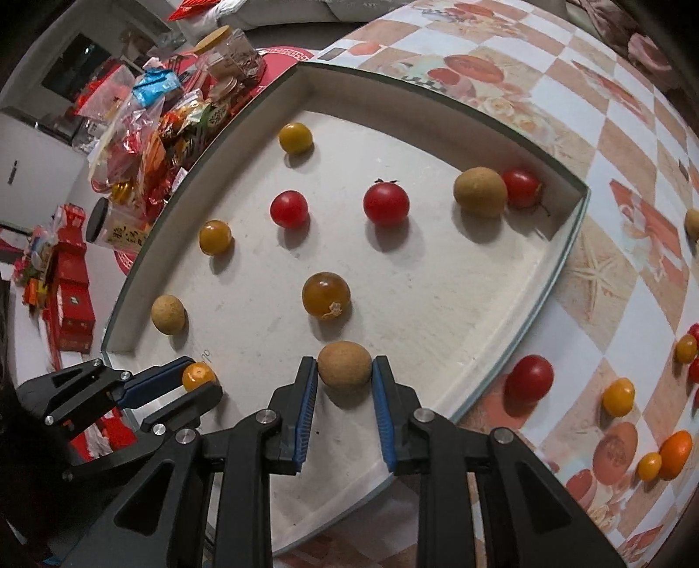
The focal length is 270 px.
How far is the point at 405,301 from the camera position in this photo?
13.0cm

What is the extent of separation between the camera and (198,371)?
0.138m

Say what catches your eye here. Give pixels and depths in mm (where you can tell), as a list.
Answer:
- orange fruit (215,237): 150 mm
- tan longan (344,365): 113 mm
- yellow fruit (295,138): 148 mm
- amber fruit (325,296): 120 mm
- checkered tabletop (612,143)
- red tomato (529,377): 94 mm

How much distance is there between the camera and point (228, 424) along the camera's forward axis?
147 millimetres

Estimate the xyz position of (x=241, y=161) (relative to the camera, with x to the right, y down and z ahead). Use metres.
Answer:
(-0.078, -0.105, 0.177)

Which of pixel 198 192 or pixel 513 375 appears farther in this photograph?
pixel 198 192

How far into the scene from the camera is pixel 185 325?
0.551 feet

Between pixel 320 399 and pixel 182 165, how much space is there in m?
0.526

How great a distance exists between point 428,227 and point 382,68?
158 millimetres

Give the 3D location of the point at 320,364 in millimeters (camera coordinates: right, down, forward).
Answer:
(-10, 30, 120)

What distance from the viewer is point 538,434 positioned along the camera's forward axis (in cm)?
10.2

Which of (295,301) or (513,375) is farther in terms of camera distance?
(295,301)

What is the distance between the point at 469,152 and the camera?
0.128 metres

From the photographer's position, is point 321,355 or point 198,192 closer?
point 321,355

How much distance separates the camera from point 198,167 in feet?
0.498

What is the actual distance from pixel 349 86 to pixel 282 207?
0.103 meters

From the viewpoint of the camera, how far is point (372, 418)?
0.125 metres

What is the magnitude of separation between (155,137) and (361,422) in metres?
0.602
